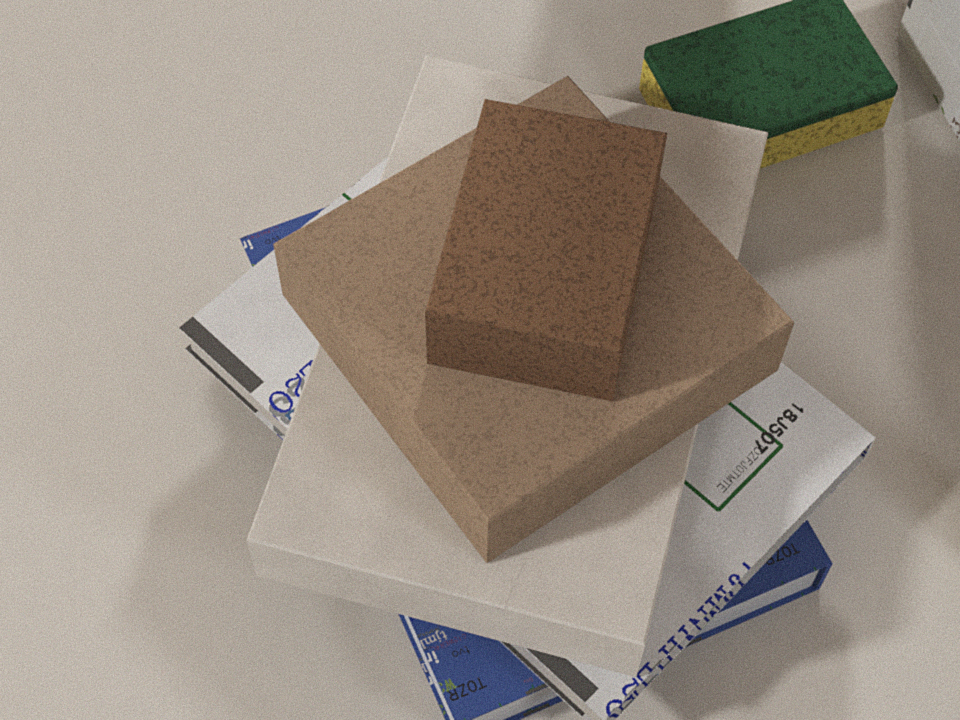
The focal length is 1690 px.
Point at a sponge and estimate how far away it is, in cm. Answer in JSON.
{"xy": [776, 76], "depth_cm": 66.1}
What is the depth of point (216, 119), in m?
0.681
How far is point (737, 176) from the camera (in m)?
0.583
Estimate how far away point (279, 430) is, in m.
0.586
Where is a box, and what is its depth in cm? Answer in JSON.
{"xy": [545, 249], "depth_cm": 49.1}
